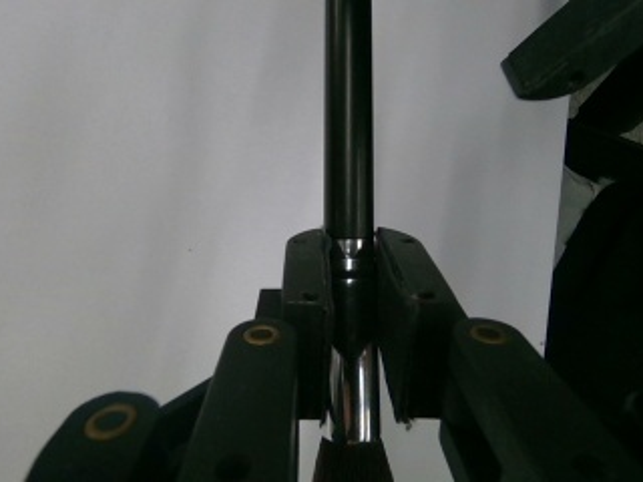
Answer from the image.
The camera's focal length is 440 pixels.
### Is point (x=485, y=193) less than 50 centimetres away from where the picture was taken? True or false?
True

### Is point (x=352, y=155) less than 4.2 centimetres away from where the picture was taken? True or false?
False

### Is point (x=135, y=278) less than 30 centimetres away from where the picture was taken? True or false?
True

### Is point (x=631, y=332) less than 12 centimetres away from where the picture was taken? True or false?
False

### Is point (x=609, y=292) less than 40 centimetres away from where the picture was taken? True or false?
True

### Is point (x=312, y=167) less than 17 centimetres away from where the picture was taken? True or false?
False

